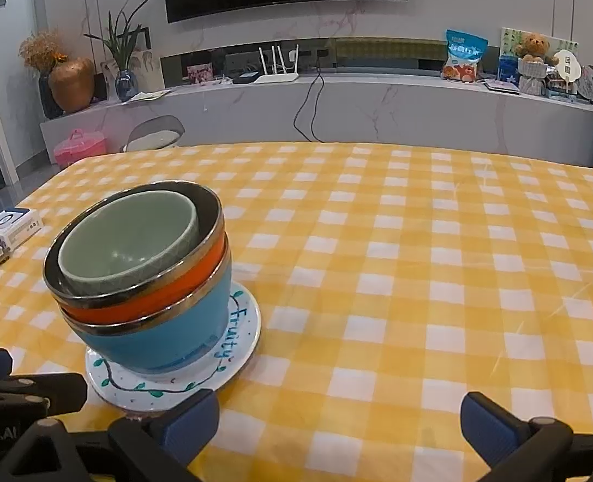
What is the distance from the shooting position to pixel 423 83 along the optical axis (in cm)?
157.0

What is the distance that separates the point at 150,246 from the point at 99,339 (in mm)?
74

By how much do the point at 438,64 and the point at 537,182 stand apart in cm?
145.3

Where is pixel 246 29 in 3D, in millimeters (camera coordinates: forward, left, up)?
(1840, 268, 1062)

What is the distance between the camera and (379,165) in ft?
1.836

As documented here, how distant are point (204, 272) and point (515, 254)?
293 millimetres

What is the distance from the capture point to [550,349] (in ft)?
0.835

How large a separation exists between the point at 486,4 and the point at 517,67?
1.060 feet

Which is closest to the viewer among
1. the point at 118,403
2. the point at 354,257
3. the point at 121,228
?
the point at 118,403

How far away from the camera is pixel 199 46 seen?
1949 millimetres

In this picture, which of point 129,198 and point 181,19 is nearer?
point 129,198

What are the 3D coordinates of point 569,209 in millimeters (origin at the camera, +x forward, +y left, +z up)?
(426, -334, 50)

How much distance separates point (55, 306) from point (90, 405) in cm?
14.6

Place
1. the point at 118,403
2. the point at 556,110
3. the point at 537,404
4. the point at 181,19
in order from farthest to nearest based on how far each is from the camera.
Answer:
the point at 181,19 → the point at 556,110 → the point at 118,403 → the point at 537,404

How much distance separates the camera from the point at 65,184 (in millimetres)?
682

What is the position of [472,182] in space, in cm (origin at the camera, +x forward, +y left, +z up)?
(49.8, -22.7, 8.2)

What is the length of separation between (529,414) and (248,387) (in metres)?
0.191

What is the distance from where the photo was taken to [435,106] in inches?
61.97

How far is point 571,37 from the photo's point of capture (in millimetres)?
1391

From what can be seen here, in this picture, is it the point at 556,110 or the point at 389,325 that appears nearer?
the point at 389,325

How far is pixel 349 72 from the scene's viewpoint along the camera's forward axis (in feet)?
5.866

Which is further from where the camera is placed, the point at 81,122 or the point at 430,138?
the point at 81,122

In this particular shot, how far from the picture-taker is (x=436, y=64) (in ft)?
5.588
